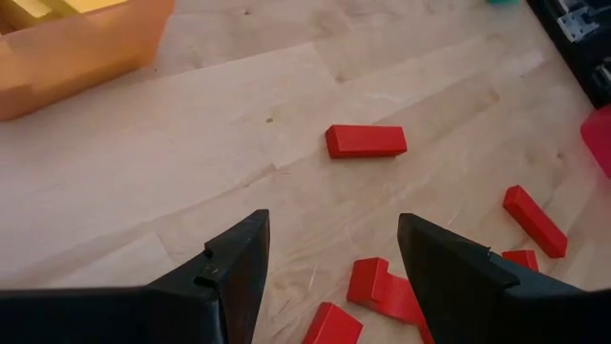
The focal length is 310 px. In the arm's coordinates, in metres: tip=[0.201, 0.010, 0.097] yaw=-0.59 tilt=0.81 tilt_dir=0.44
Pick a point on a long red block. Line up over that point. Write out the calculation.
Long red block: at (336, 328)
Spot straight below the gripper: (242, 253)
Error right in the picture ≈ 0.062 m
Error up in the picture ≈ -0.048 m
Picture right, in the arm's axes = (cos(yaw), sin(yaw)) = (cos(-0.59), sin(-0.59)) = (0.831, -0.556)
Picture up, in the arm's axes = (-sin(yaw), cos(yaw)) = (0.556, 0.831)
Move = error right × picture right + error up × picture up = 0.062 × (0.831, -0.556) + (-0.048) × (0.556, 0.831) = (0.025, -0.074) m
Goal = tip + move = (0.201, 0.010) + (0.025, -0.074) = (0.226, -0.064) m
Distance to move = √(0.025² + (-0.074)²) = 0.078 m
Already lined up (within 0.02 m)? 0.078 ≥ 0.02, so no
